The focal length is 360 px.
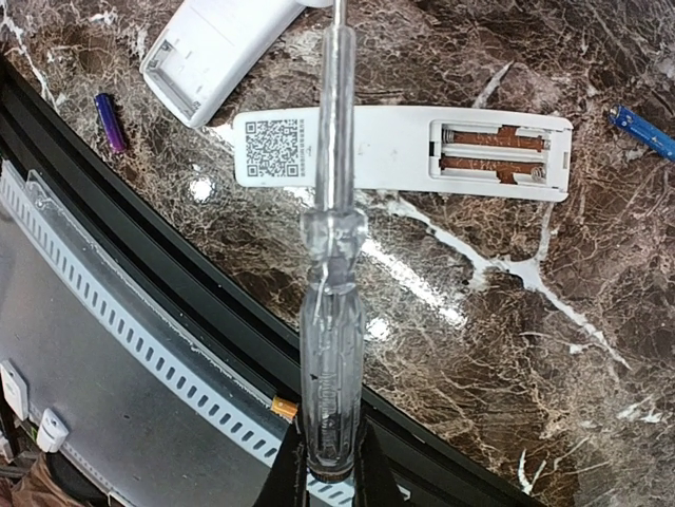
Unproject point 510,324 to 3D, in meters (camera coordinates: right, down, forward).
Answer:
(0.096, 0.037, 0.170)

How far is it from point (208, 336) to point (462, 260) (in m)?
0.165

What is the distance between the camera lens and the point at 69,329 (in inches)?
10.96

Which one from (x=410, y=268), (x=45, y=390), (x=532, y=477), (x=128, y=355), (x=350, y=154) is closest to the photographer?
(x=350, y=154)

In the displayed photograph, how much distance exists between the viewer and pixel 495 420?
191 mm

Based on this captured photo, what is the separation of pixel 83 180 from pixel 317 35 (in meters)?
0.192

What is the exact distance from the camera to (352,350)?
0.069 meters

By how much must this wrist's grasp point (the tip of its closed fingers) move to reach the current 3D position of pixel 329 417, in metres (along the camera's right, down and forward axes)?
(0.000, -0.016, -0.020)

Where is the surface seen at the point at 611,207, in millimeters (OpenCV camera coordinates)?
(138, -23, 137)

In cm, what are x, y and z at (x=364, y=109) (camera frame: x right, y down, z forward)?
(1.5, -5.8, 13.7)

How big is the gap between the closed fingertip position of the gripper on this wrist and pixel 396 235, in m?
0.105

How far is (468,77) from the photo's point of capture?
5.50 inches

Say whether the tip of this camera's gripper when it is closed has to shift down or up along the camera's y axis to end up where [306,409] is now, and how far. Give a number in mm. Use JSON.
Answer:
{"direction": "up", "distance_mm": 17}

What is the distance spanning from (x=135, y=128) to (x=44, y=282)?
0.197 meters

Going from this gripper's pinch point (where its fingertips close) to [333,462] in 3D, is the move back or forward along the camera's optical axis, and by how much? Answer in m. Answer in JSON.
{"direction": "back", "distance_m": 0.022}

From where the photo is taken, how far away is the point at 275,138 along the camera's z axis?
15.1 cm

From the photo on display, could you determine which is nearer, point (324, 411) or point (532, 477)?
point (324, 411)

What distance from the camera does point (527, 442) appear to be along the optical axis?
7.49 inches

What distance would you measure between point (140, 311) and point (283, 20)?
0.688ft

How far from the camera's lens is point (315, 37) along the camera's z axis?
15.1cm

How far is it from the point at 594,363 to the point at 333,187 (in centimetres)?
19.8

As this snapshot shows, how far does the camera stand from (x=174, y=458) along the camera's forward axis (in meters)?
0.296

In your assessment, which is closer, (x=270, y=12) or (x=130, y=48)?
(x=270, y=12)

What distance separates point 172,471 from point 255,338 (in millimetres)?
231

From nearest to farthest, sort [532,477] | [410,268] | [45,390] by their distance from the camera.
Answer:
[410,268]
[532,477]
[45,390]

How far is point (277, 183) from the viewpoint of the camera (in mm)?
158

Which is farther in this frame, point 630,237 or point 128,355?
point 128,355
